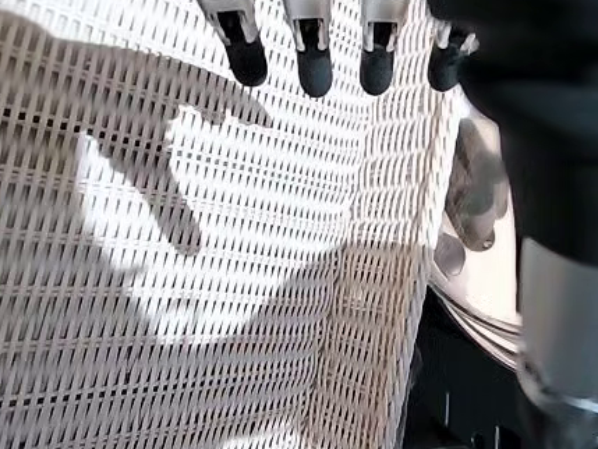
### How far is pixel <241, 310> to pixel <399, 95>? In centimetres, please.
18.5 centimetres

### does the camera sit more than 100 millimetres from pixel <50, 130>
yes

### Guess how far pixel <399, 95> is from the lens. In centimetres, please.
30.5 centimetres

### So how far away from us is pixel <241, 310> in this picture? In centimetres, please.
29.4 centimetres

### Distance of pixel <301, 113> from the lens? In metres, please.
0.294 metres

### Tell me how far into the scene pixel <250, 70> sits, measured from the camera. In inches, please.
6.2 inches

